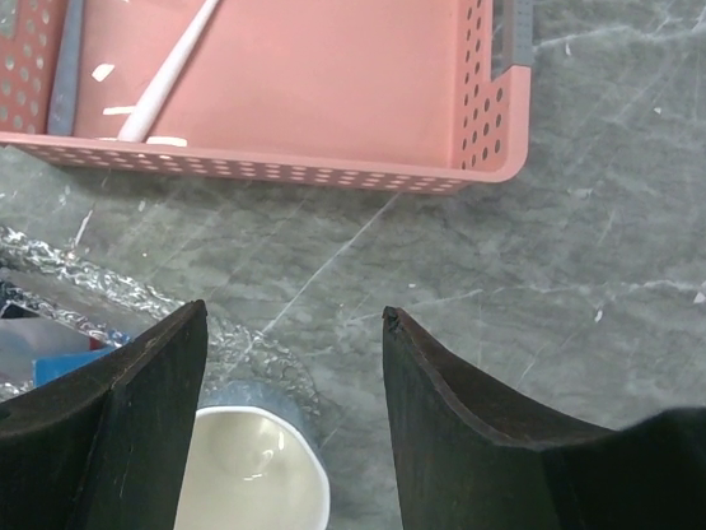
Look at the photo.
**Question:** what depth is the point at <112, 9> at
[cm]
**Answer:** ~34.8 cm

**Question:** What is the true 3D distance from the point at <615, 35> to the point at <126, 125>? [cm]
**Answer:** ~34.6 cm

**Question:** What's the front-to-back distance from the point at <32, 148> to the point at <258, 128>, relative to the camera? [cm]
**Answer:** ~8.1 cm

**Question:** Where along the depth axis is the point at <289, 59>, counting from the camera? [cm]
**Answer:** ~36.3 cm

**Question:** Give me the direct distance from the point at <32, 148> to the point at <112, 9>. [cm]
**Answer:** ~13.0 cm

